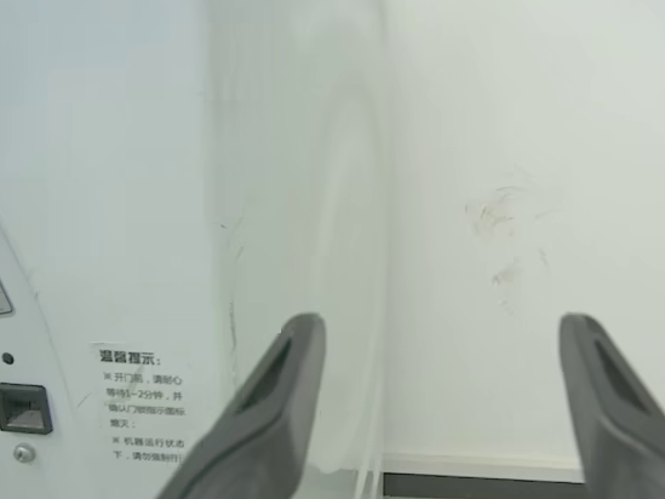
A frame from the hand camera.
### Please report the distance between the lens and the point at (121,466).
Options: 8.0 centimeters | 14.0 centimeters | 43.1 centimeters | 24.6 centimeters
24.6 centimeters

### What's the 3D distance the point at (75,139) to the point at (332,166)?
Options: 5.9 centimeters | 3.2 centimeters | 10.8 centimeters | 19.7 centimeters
19.7 centimeters

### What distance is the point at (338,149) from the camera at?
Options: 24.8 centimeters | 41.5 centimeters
41.5 centimeters

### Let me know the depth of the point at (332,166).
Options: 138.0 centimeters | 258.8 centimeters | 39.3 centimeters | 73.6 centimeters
39.3 centimeters

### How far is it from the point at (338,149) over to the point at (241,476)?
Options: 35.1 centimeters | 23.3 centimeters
35.1 centimeters

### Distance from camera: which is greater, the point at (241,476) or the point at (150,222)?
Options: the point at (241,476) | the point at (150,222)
the point at (150,222)

